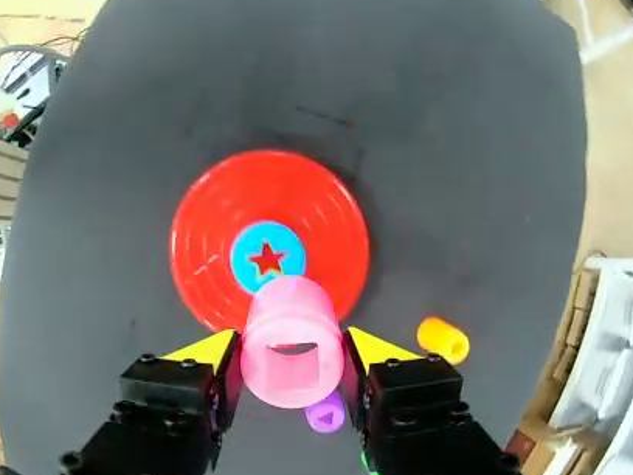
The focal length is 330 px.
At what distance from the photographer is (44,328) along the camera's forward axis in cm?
26.2

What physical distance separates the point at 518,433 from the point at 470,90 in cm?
142.5

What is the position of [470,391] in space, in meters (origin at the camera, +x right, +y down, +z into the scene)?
(0.174, 0.176, 0.311)

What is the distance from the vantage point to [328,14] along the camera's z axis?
0.285 meters

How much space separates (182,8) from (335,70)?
18.4 centimetres

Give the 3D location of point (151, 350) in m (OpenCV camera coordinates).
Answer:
(-0.158, 0.112, 0.276)

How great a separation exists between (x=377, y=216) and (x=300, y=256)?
0.278 ft

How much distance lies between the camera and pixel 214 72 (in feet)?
0.904

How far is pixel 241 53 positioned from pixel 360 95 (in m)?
0.124

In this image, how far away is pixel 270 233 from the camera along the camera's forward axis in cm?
25.7

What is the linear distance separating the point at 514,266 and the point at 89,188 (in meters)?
0.449

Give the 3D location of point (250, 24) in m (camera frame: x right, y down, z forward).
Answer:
(-0.066, -0.216, 0.277)

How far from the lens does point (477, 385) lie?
311mm

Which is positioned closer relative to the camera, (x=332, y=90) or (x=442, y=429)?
(x=442, y=429)

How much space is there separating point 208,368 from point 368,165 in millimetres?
245

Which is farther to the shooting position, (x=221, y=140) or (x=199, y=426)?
(x=221, y=140)

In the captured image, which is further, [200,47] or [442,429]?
[200,47]

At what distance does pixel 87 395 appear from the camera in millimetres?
269

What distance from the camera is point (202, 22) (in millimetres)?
271

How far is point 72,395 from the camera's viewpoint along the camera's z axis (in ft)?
0.876

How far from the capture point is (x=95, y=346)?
27.0 cm
